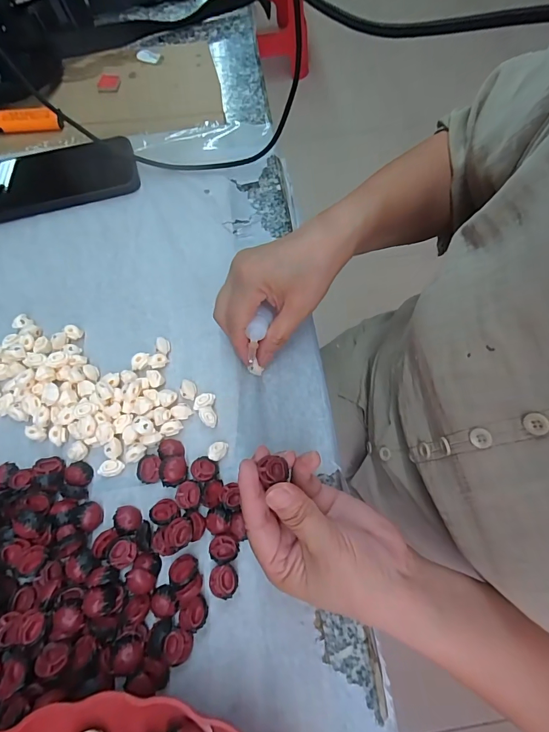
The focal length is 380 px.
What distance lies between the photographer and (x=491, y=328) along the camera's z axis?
0.22 meters

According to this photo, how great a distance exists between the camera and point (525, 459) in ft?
0.68

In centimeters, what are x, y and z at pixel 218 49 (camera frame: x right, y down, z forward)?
(-7.3, -41.4, 49.8)

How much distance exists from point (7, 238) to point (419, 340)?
0.39 m

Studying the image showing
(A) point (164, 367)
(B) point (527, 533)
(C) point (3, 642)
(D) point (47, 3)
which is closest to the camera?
(B) point (527, 533)

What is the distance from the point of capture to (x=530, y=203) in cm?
21.0

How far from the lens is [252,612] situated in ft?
0.81

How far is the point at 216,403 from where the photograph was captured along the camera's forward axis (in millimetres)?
305

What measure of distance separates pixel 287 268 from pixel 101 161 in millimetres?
264

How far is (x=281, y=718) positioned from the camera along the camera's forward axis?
0.23 metres

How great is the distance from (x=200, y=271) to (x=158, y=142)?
18.3 cm

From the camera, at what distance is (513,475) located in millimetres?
210

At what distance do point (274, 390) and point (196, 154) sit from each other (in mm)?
283

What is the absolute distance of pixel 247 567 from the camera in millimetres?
258

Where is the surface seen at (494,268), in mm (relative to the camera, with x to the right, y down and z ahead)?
(131, -58, 228)

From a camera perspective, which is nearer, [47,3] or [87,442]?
[87,442]

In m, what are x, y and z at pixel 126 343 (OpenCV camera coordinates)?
(-0.127, -0.020, 0.328)

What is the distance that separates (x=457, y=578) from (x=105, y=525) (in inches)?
9.56

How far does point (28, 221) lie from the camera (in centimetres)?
37.8

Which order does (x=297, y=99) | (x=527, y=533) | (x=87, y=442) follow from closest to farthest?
(x=527, y=533), (x=87, y=442), (x=297, y=99)

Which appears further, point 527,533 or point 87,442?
point 87,442

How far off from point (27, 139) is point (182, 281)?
28.6 centimetres

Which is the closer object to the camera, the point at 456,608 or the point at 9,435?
the point at 456,608
